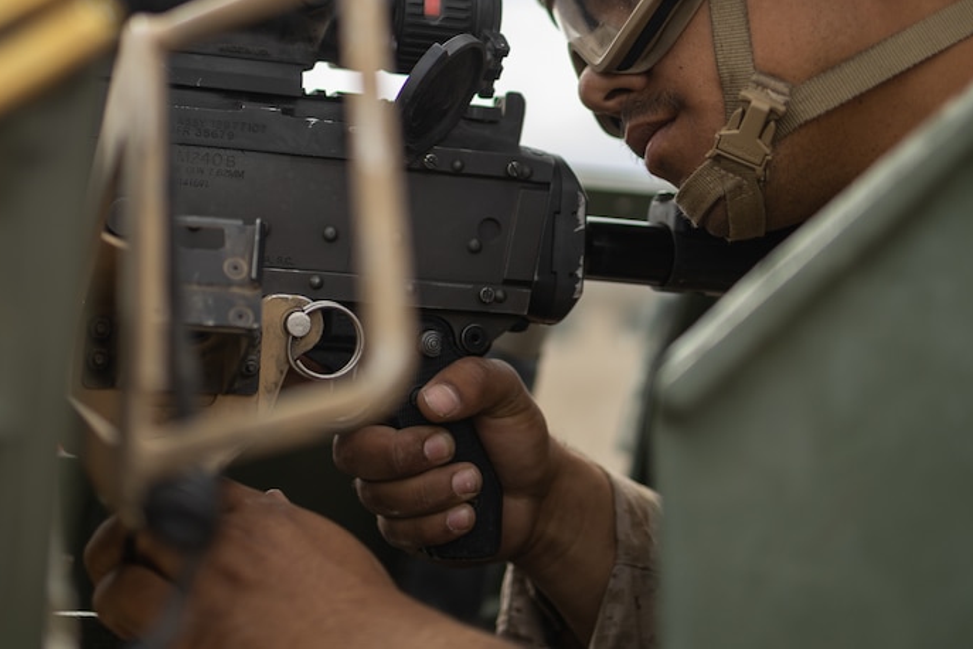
Let me know the length of the chin strap buckle. Round it. Use a full sentence.
At full length, the chin strap buckle measures close to 4 cm.

Give the true size of the pistol grip along its longest axis. Round it. Use a full sentence.
The span of the pistol grip along its longest direction is 12 cm.

Length of the straight line joining the chin strap buckle located at <754, 125> and the helmet chin strap located at <836, 82>? Round it. Use a full sentence.
Between the chin strap buckle located at <754, 125> and the helmet chin strap located at <836, 82>, the distance is 4 cm.

What distance is the chin strap buckle from the camera at? Round it. Use a full sentence.
The estimated depth of the chin strap buckle from the camera is 90 cm.

